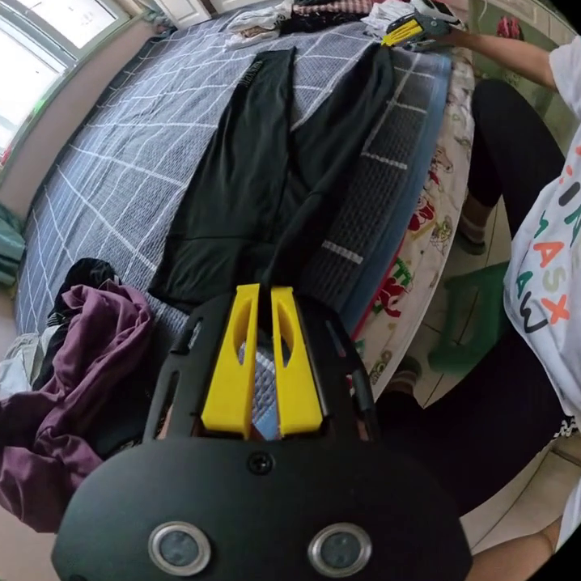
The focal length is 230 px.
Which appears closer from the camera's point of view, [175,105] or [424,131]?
[424,131]

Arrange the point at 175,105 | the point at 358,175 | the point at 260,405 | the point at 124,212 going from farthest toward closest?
the point at 175,105
the point at 124,212
the point at 358,175
the point at 260,405

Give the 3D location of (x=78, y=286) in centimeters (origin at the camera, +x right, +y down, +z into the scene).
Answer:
(-42.9, -0.7, 33.3)

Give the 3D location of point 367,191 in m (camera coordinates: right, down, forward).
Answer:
(0.119, -0.147, 0.316)

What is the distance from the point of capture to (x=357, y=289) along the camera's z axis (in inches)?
11.29

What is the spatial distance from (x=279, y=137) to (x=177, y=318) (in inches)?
14.79

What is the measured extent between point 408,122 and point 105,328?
652mm

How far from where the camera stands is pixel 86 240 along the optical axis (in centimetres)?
49.7

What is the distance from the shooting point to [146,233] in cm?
41.9

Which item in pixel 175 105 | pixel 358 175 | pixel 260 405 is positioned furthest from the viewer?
pixel 175 105

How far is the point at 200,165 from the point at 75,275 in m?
0.384

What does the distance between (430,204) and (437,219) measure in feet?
0.085

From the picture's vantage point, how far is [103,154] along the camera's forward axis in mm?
629

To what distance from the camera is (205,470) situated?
43 mm

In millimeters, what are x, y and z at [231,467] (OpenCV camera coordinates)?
(-13, 44, 45)

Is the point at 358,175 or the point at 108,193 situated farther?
the point at 108,193

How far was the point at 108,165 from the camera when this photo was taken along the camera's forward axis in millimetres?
579

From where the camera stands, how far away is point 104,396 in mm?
217

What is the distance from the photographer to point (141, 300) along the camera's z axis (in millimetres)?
332

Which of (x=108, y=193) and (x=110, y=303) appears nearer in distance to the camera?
(x=110, y=303)

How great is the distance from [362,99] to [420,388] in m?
0.810

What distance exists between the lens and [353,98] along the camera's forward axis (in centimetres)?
36.0

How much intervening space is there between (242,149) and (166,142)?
0.298m
